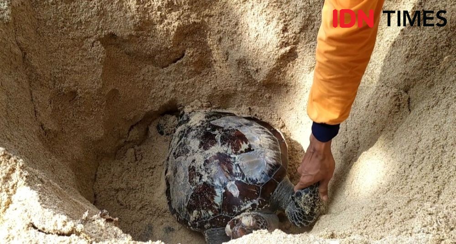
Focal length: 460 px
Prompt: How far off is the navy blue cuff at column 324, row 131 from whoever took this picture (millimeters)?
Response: The navy blue cuff at column 324, row 131 lies at roughly 1387 millimeters from the camera.

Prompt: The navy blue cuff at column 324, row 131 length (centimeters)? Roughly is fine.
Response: Lengthwise, the navy blue cuff at column 324, row 131 comes in at around 8 centimeters.

